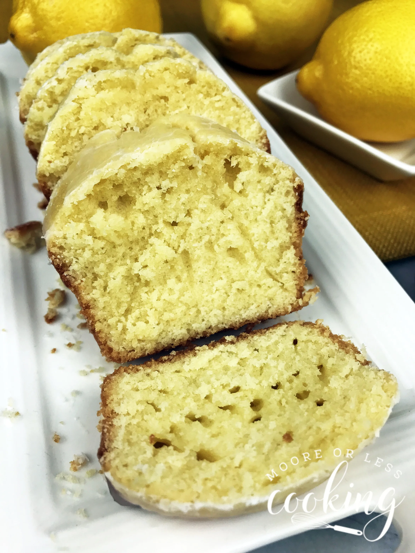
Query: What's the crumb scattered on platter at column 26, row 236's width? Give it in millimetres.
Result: About 16 mm
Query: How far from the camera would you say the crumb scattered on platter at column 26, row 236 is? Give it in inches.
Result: About 10 in
